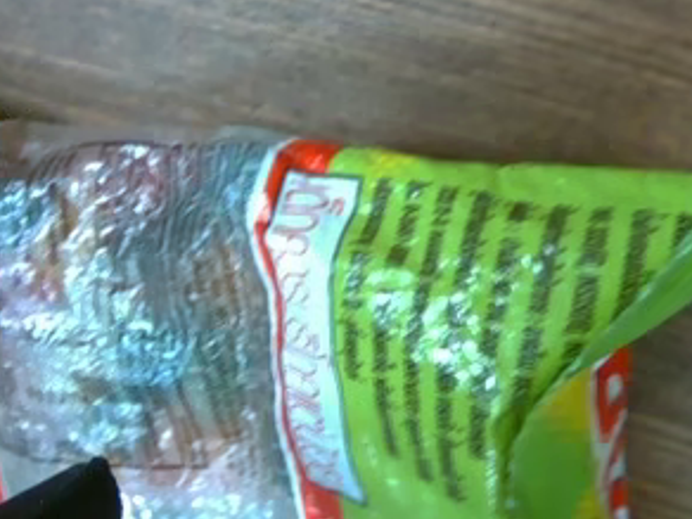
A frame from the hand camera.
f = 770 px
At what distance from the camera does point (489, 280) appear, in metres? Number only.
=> 0.092
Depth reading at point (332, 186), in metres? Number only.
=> 0.107
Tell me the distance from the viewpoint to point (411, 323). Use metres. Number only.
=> 0.098
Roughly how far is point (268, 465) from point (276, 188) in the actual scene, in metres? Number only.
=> 0.044
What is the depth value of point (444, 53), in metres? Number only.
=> 0.120
